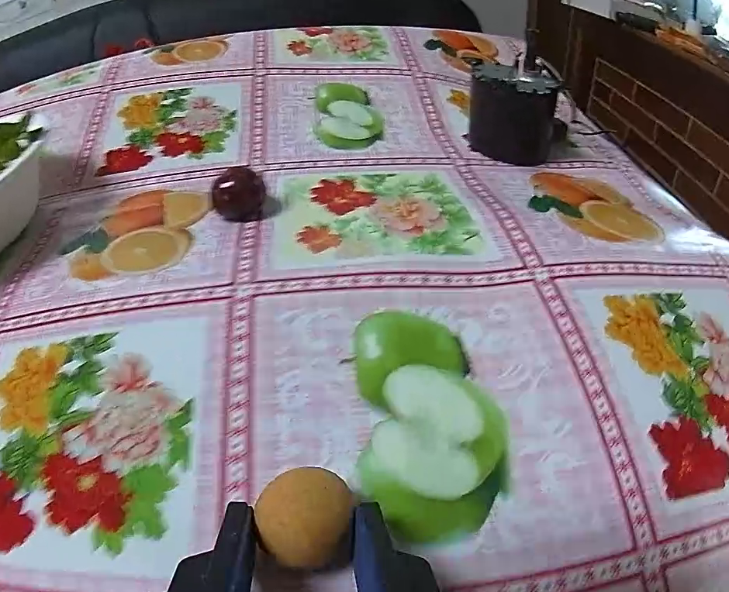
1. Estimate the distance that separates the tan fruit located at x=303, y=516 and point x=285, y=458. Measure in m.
~0.036 meters
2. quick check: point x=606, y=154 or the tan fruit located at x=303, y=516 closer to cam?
the tan fruit located at x=303, y=516
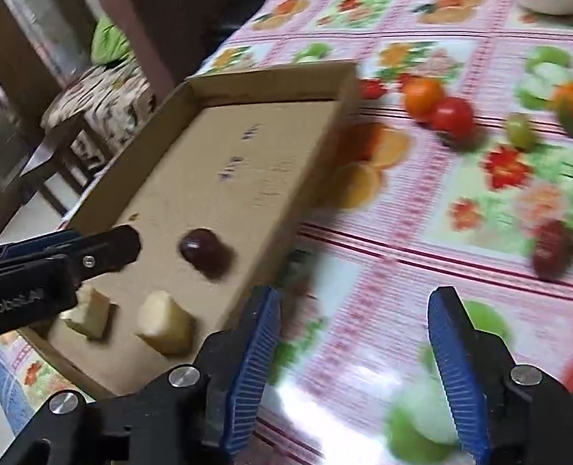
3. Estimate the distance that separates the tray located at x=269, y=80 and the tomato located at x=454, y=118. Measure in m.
~0.185 meters
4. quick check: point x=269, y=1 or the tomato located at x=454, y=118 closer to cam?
the tomato located at x=454, y=118
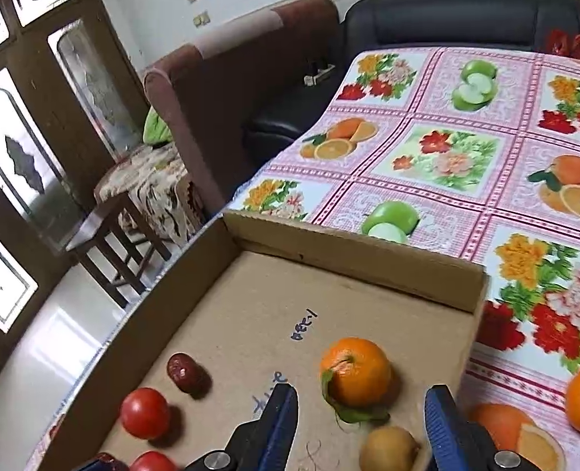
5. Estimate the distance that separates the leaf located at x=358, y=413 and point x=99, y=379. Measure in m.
~0.181 meters
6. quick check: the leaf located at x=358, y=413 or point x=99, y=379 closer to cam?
the leaf located at x=358, y=413
